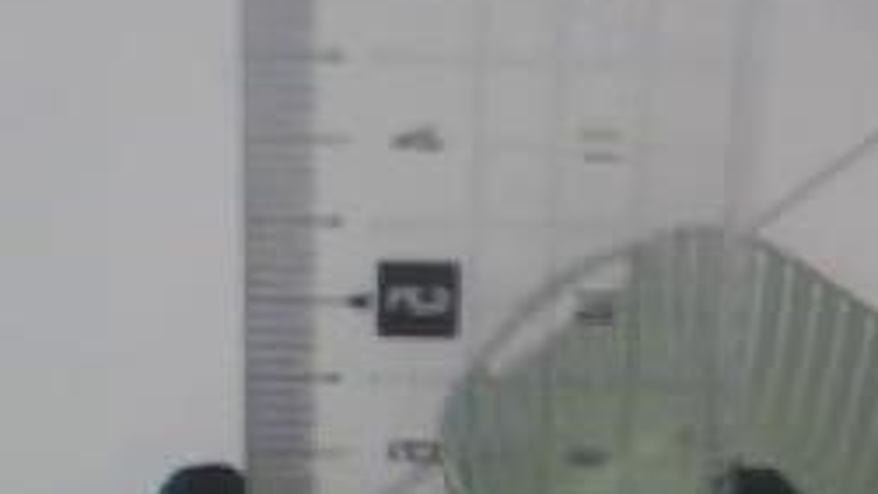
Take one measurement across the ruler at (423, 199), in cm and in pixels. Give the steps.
True span ~ 3.2 cm
Edge pixels: (246, 199), (746, 199)
Apparent span = 746 - 246 = 500 px
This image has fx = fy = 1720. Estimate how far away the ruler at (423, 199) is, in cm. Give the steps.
Distance = focal length * true span / apparent span = 1720 * 3.2 / 500 = 11.0 cm
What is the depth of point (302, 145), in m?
0.109
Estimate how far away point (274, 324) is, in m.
0.112
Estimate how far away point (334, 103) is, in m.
0.108
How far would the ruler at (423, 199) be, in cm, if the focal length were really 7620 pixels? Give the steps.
Distance = focal length * true span / apparent span = 7620 * 3.2 / 500 = 48.8 cm
